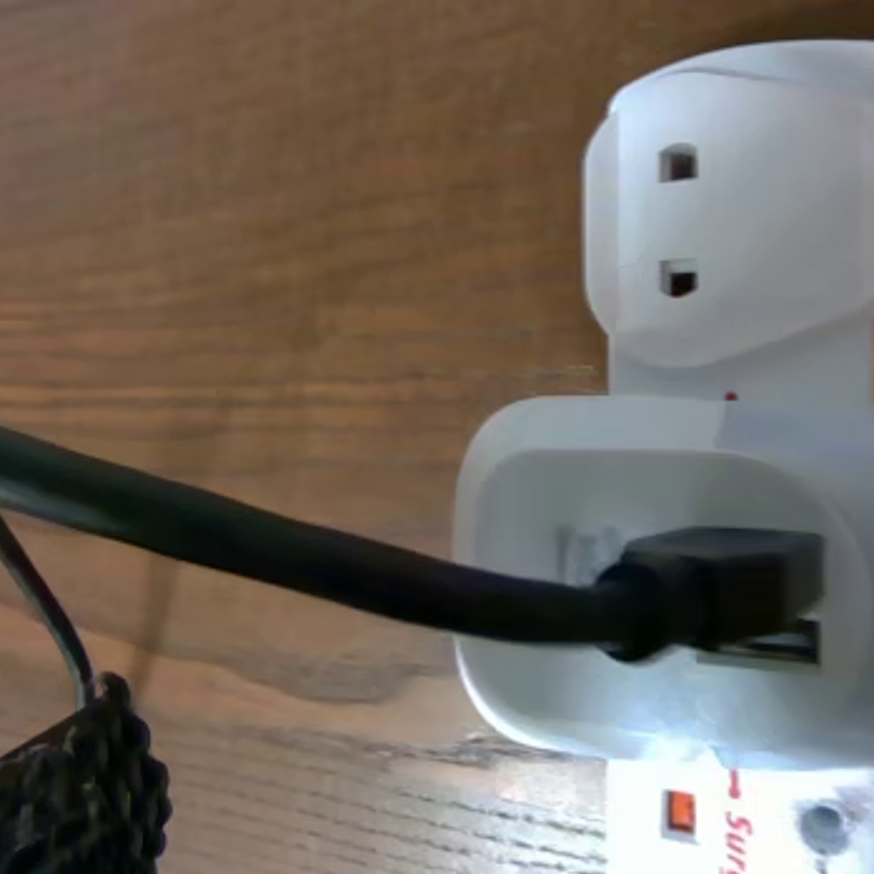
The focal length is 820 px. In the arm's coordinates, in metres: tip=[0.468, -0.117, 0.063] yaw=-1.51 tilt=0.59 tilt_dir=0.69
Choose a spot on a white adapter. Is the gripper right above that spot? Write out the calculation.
White adapter: at (817, 166)
Going straight down, the gripper lands at: (567, 713)
Offset right in the picture ≈ 0.031 m
Offset up in the picture ≈ 0.078 m
Picture right, in the arm's axes = (cos(yaw), sin(yaw)) = (cos(-1.51), sin(-1.51)) = (0.061, -0.998)
Picture up, in the arm's axes = (-sin(yaw), cos(yaw)) = (0.998, 0.061)
Move = offset right × picture right + offset up × picture up = 0.031 × (0.061, -0.998) + 0.078 × (0.998, 0.061) = (0.080, -0.026) m
Target = tip + move = (0.468, -0.117) + (0.080, -0.026) = (0.548, -0.143) m
Length of the move = √(0.080² + (-0.026)²) = 0.084 m
Lined up (within 0.02 m)? 0.084 ≥ 0.02, so no
